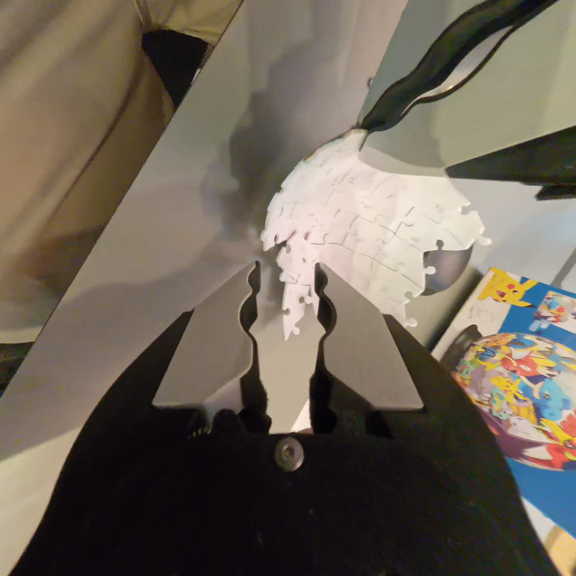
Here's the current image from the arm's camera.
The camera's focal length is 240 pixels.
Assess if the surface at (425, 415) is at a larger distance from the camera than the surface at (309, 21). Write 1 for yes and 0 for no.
0
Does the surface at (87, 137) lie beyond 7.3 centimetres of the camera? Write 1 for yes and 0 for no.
1
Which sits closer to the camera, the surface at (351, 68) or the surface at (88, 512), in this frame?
The surface at (88, 512)
